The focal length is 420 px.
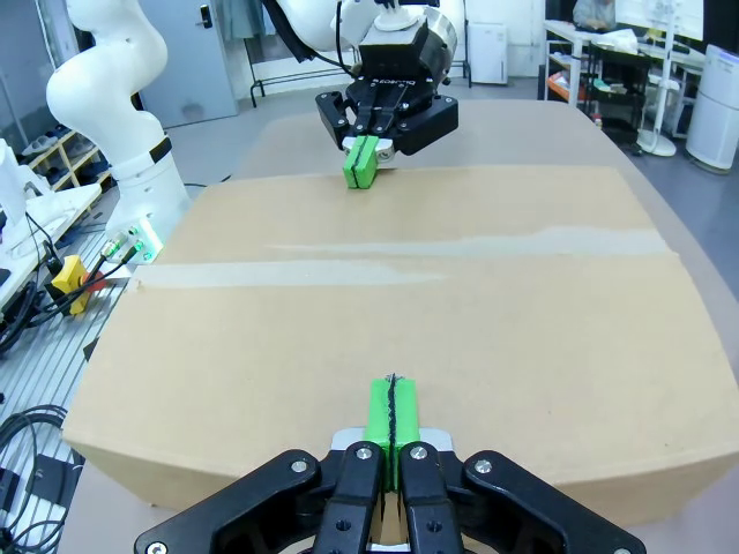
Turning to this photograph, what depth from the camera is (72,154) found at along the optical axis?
2.545 m

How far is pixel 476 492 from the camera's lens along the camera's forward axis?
9.0 cm

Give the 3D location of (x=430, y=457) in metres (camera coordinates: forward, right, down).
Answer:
(0.099, 0.015, 0.043)

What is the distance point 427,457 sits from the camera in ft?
0.326

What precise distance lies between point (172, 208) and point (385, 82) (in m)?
0.480

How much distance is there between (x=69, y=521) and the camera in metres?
0.223

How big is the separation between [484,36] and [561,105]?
317.4 cm

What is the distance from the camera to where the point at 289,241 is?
0.851ft

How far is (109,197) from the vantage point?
9.152 ft

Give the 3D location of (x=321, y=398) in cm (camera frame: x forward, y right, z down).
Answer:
(16.0, -2.0, 4.4)

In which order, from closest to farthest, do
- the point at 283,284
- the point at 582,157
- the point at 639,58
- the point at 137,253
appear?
the point at 283,284
the point at 582,157
the point at 137,253
the point at 639,58

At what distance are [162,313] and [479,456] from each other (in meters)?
0.192

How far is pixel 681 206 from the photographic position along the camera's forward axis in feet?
6.214

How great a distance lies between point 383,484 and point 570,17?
11.922 feet

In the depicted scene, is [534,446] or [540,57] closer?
[534,446]

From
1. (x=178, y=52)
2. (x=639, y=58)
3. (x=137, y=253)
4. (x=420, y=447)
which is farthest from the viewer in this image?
(x=178, y=52)

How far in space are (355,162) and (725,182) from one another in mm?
3078

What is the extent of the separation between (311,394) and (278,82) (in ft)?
14.006

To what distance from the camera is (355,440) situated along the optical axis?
0.371 feet

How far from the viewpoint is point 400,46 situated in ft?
1.002

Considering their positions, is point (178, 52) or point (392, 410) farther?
point (178, 52)

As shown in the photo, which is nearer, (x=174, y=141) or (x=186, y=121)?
(x=174, y=141)

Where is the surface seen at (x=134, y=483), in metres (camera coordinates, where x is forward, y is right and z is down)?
(0.195, -0.136, 0.112)
